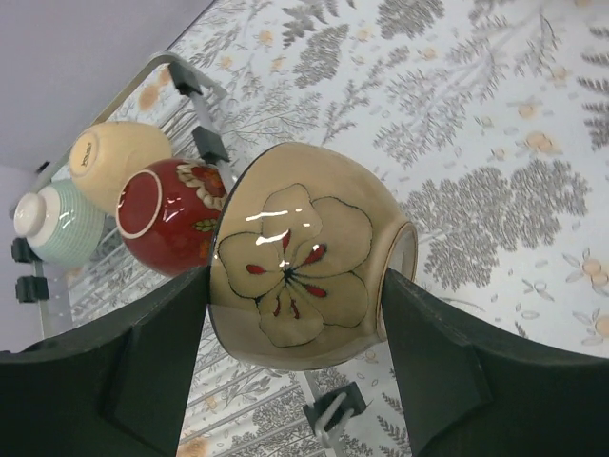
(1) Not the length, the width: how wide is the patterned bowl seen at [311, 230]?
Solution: 6.5 cm
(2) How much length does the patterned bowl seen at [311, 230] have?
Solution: 9.2 cm
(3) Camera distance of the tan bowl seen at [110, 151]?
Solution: 35.0 cm
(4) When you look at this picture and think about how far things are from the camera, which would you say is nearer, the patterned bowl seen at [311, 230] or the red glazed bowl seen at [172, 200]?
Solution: the patterned bowl
